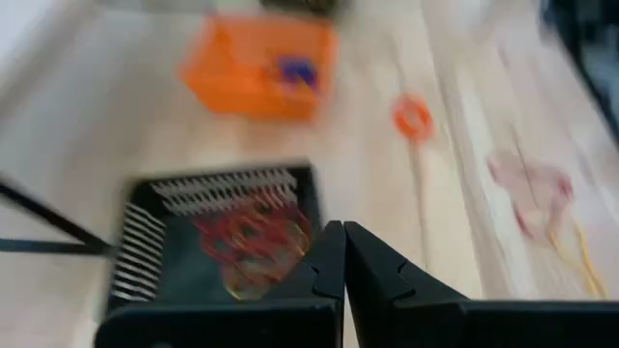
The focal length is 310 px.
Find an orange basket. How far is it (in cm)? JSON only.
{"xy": [235, 73], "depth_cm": 40.6}
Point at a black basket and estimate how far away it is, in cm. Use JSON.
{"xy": [166, 272], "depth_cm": 27.0}
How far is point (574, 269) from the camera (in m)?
0.278
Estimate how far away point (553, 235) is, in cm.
29.4
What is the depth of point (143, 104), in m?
0.381
